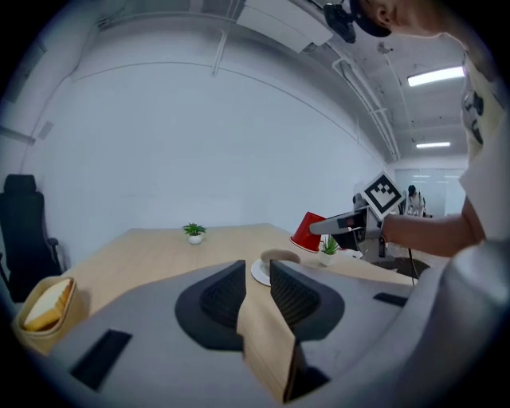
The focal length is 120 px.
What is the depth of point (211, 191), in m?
0.82
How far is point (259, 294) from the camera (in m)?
0.24
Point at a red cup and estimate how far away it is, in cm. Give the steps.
Location: (304, 238)
Edge pixels: (302, 249), (315, 214)
Span in the image = √((315 - 302)² + (249 - 214)²) = 37 px
True span ≈ 7.8 cm
Depth = focal length · true span / span in the image = 120 · 7.8 / 37 = 25.3 cm
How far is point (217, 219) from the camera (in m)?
0.84
